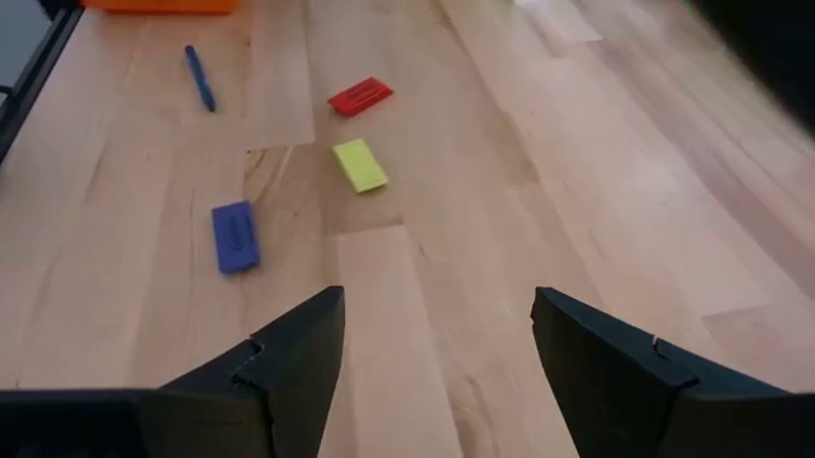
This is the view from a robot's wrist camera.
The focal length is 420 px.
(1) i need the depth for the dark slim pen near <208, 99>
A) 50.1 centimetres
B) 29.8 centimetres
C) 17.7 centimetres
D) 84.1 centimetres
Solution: B)
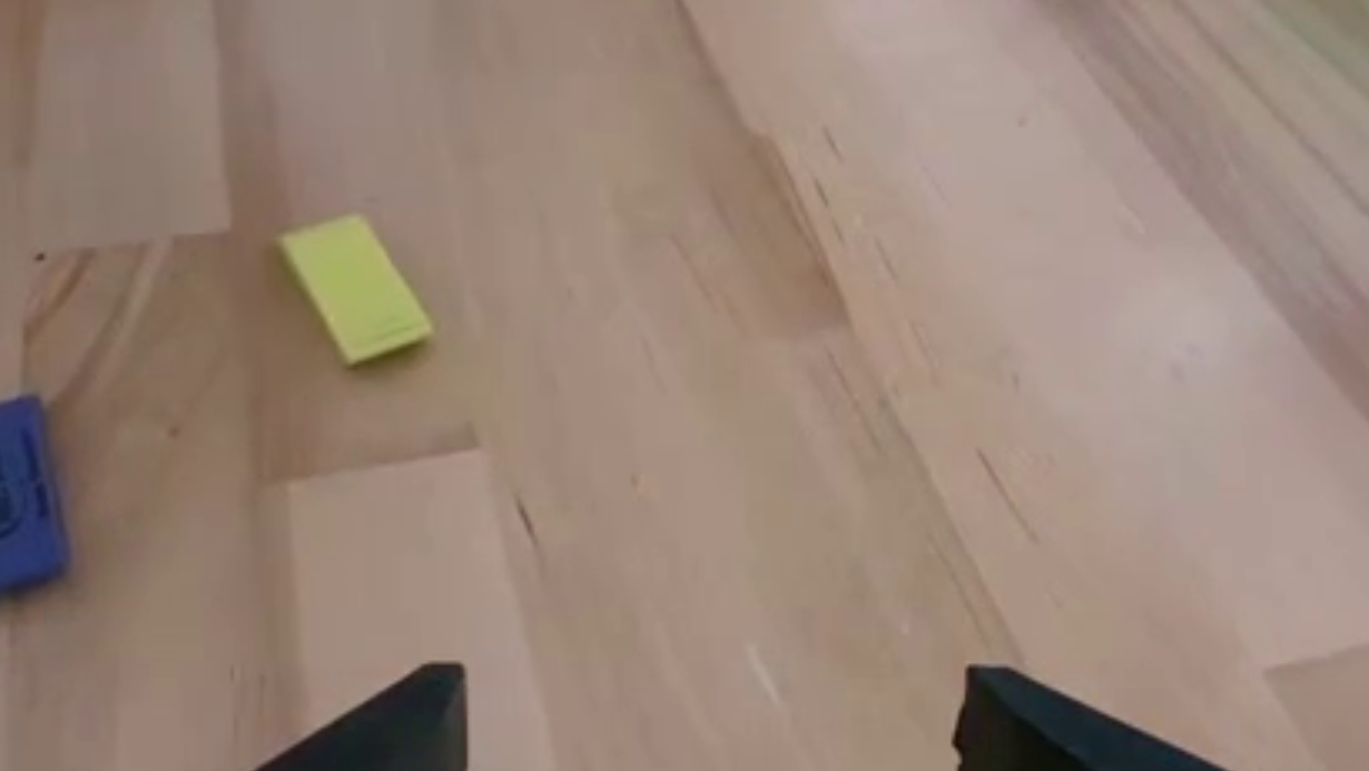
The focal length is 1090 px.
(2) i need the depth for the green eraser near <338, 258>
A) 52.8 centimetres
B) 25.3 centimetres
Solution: B)
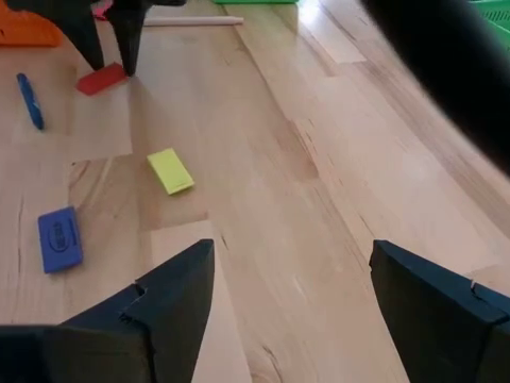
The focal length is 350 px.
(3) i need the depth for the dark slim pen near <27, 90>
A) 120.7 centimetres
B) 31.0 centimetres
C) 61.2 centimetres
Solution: B)
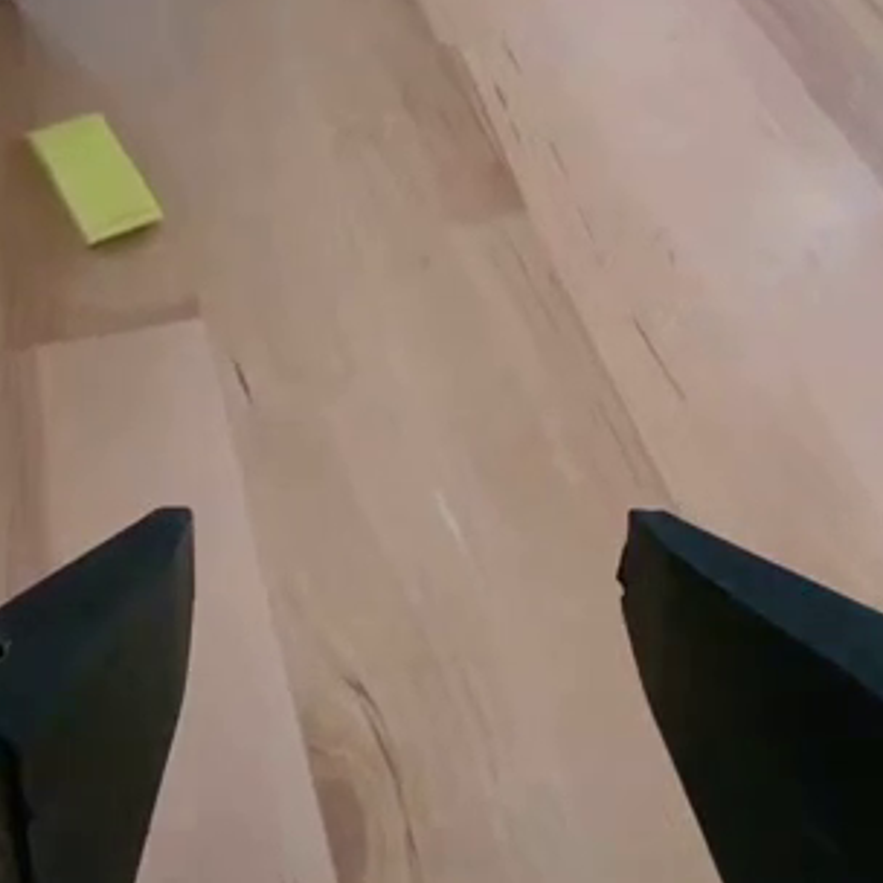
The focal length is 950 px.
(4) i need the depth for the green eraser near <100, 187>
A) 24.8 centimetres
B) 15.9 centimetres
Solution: A)
